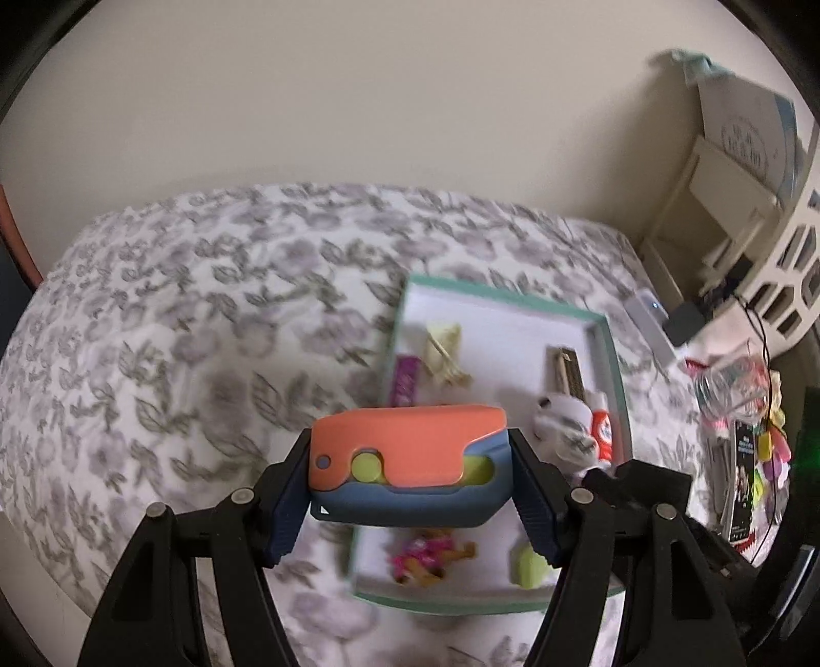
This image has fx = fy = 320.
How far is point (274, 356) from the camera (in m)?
0.29
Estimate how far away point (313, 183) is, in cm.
46.5
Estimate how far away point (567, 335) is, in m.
0.33
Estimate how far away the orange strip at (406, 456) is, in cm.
10.8
